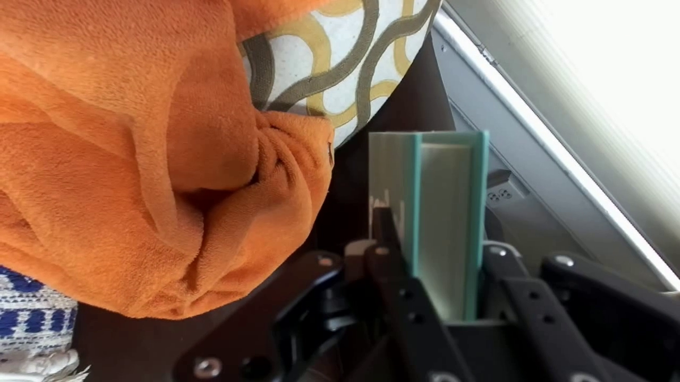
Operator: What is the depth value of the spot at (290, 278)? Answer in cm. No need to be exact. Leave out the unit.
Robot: 11
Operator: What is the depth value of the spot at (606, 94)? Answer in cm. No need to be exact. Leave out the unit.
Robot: 80
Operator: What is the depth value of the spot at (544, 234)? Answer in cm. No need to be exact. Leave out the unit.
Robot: 125
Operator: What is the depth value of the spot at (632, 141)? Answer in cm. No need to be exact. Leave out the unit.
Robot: 85
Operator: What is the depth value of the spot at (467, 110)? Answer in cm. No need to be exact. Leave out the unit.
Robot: 106
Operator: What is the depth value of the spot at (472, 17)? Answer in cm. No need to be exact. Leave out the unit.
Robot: 84
